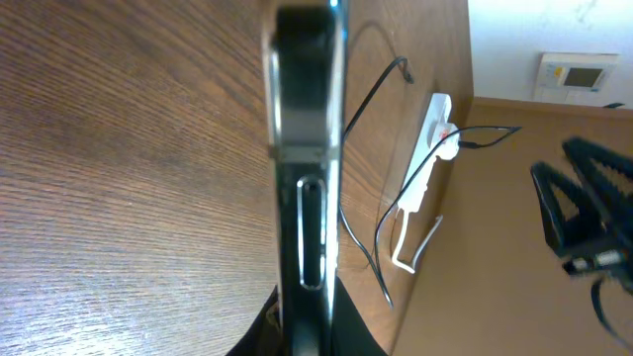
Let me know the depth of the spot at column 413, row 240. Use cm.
70.7 centimeters.
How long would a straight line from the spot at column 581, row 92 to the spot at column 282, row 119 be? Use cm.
96.1 centimeters.
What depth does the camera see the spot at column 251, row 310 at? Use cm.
26.2 centimeters.
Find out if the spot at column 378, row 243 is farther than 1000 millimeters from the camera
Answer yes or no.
No.
